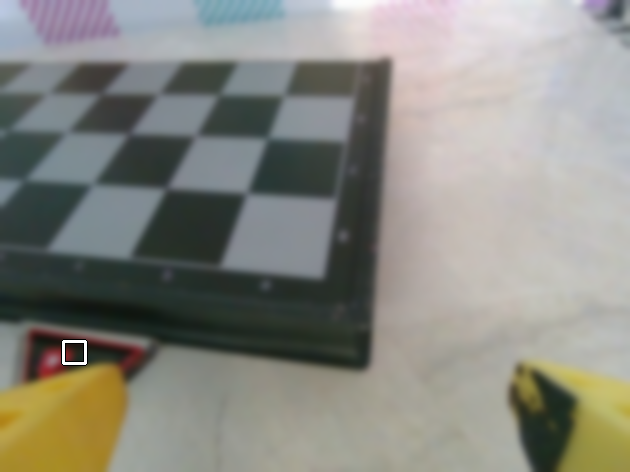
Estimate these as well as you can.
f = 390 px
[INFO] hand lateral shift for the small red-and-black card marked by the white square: left 10.6 centimeters
